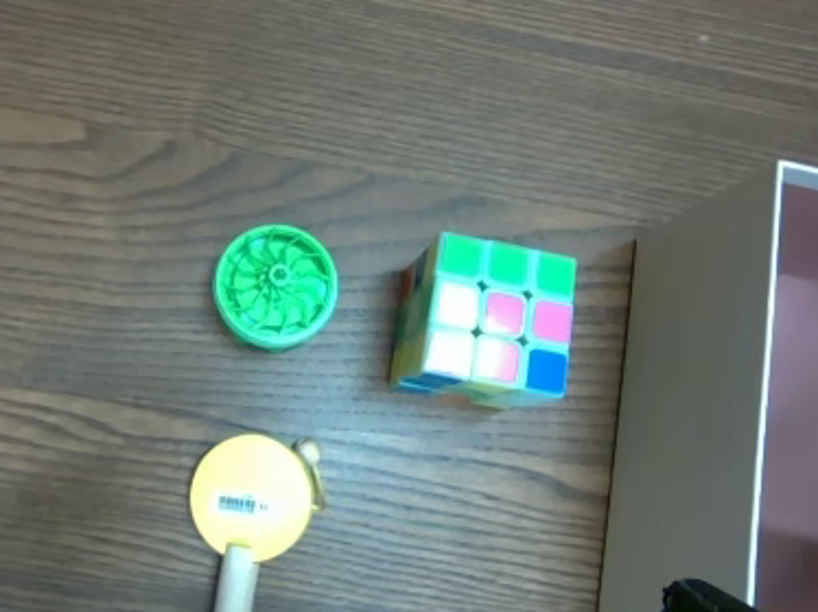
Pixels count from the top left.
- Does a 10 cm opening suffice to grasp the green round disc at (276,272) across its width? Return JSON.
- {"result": true}
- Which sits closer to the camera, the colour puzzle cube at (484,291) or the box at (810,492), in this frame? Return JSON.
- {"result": "colour puzzle cube"}
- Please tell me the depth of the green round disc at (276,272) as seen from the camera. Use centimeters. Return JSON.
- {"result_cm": 29.5}
